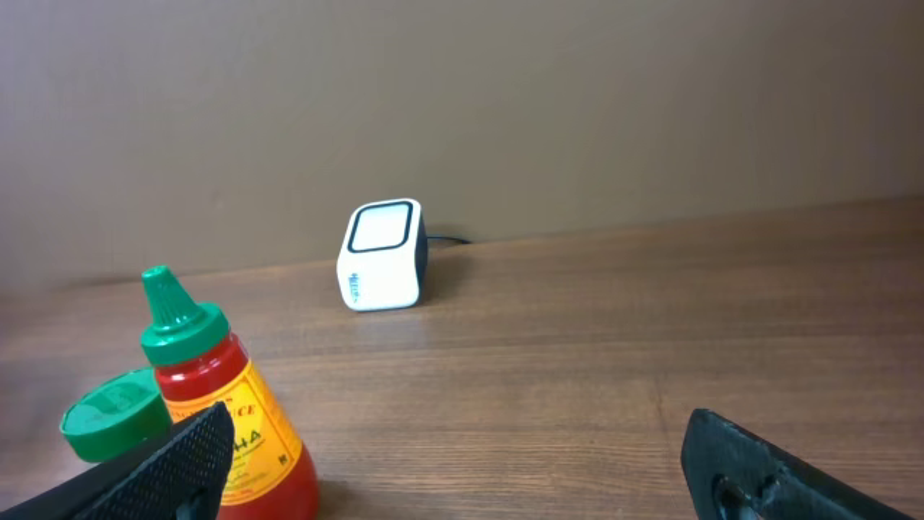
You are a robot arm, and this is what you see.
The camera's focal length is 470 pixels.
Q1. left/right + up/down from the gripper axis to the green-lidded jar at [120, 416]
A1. Left by 21.4cm; down by 14.2cm.

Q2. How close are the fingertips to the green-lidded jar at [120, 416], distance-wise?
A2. Approximately 29.9cm.

